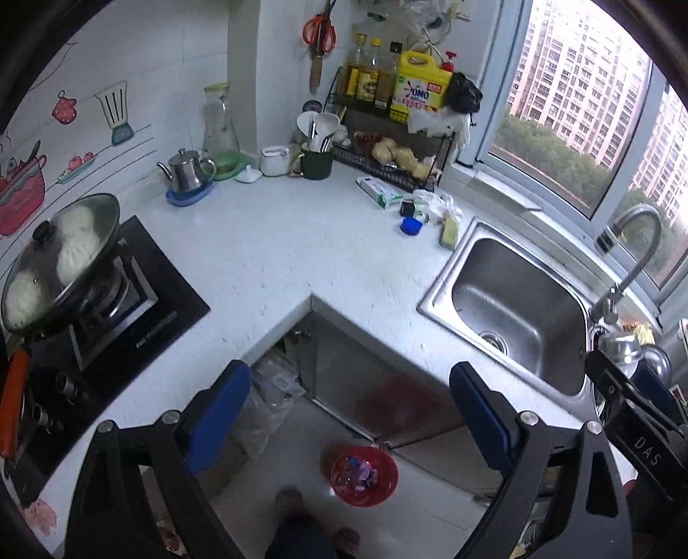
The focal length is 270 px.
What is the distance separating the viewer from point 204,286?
1.310ft

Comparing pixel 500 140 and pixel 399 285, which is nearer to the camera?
pixel 399 285

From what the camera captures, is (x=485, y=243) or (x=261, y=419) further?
(x=261, y=419)

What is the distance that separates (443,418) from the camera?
1.488 feet

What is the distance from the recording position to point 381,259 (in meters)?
0.493

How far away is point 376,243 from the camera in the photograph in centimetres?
52.1

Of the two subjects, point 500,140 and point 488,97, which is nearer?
point 488,97

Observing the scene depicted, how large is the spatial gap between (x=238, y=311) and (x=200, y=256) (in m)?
0.158

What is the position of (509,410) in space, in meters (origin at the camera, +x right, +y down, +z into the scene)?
(0.056, 0.042, 0.072)

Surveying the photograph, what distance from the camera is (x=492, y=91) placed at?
475mm

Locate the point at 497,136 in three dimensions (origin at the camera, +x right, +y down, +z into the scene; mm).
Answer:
(452, -464, 603)

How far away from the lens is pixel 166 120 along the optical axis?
45.9cm

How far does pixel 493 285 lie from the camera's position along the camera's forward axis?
2.169 feet

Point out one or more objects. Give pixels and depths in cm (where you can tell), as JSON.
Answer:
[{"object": "covered pan", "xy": [59, 262]}, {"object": "white bag", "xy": [269, 400], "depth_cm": 85.0}, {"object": "red bin", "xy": [364, 475], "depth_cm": 82.9}, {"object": "blue cap", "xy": [411, 225], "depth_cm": 54.7}, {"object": "small box", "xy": [379, 192], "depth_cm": 60.3}, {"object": "yellow sponge", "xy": [449, 229], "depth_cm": 54.9}]

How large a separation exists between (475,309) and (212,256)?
2.171 feet

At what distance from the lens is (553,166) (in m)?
0.543

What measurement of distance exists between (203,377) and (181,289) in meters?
0.166

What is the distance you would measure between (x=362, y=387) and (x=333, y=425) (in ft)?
1.742
